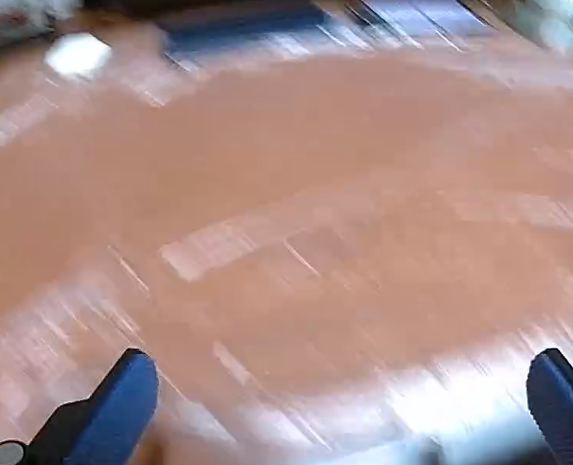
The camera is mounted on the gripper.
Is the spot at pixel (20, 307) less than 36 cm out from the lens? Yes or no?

yes

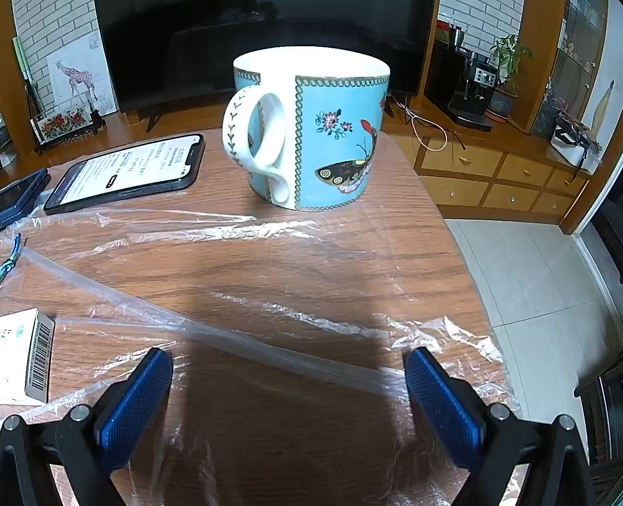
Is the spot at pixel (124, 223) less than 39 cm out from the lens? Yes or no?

yes

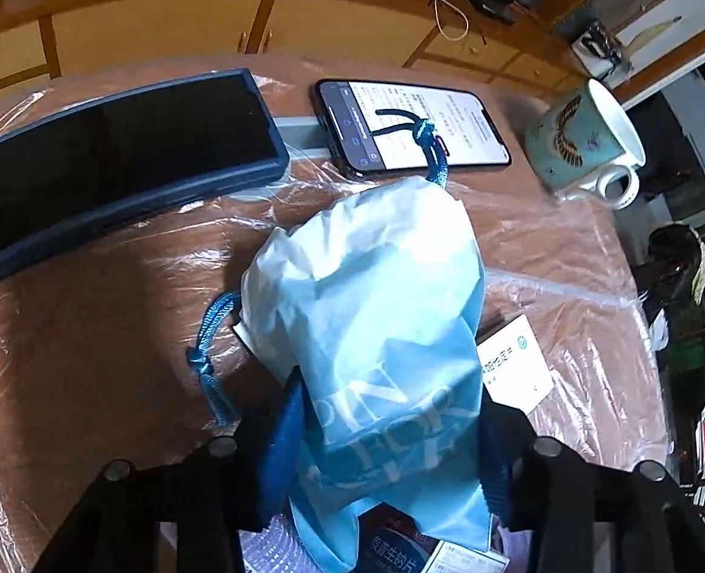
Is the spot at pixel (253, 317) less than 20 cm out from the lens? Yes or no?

yes

